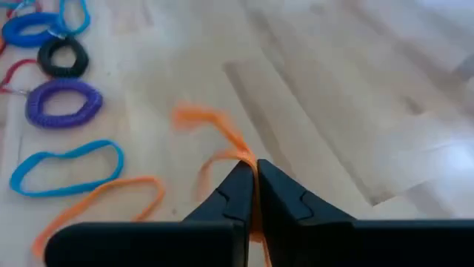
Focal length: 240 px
Prompt: Can the hand, opened 7.7 cm, get around the purple coil?
A) Yes B) No
Response: A) Yes

